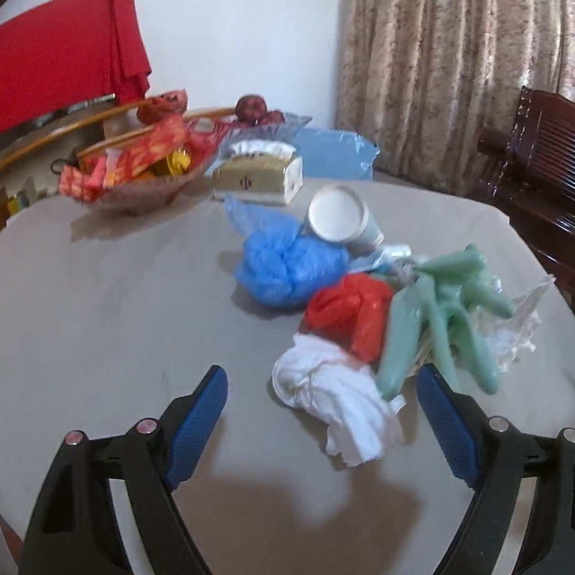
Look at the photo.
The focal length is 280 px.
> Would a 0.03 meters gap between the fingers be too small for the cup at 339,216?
yes
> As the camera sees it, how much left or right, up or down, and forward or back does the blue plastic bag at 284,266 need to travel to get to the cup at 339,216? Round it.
0.04 meters to the right; 0.04 meters up; 0.02 meters forward
